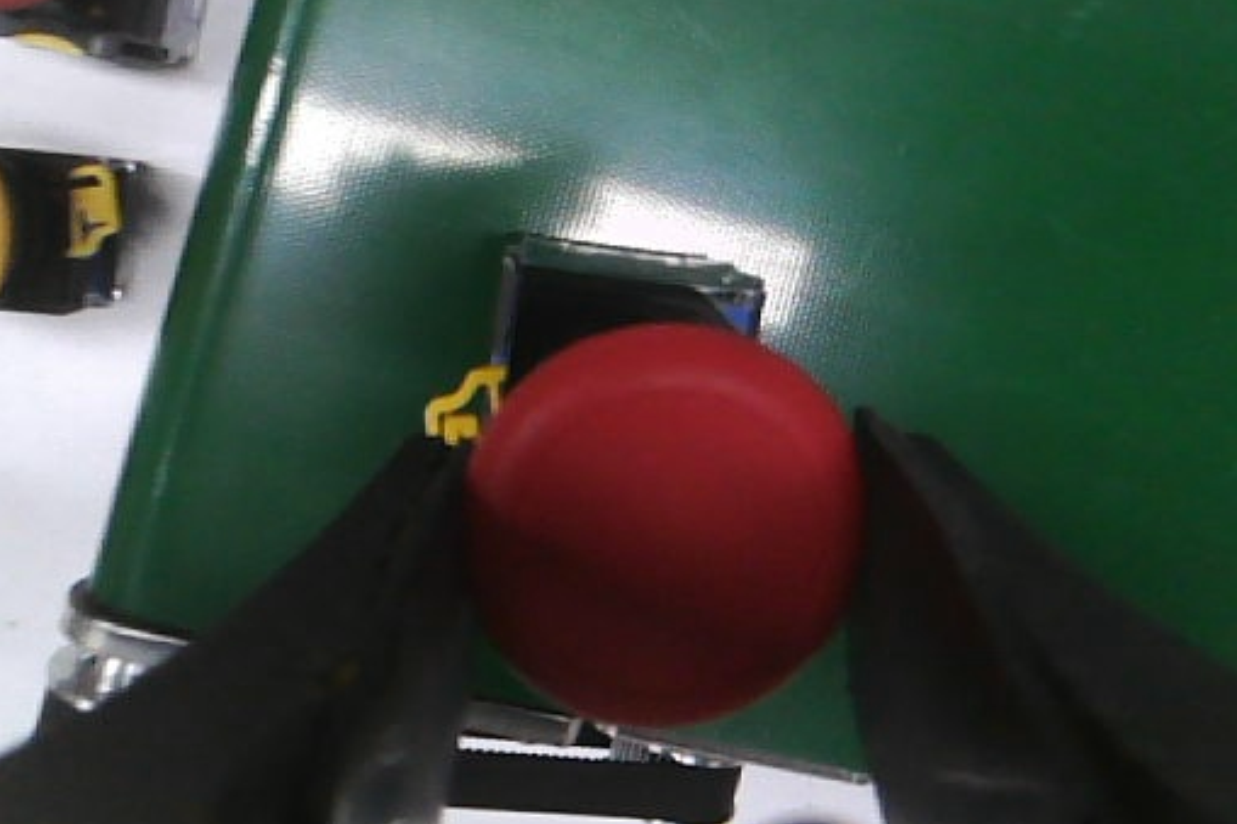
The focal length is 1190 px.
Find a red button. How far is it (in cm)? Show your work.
Pixel: (664, 484)
Edges: (665, 326), (665, 725)
Span in pixels = 725 - 326 = 399 px
Real span ≈ 3.7 cm
Distance from the camera = focal length × real span / span in pixels = 1190 × 3.7 / 399 = 11.0 cm
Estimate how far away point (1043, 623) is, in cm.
7.8
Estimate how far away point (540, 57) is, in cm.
18.8
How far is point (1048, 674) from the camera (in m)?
0.07
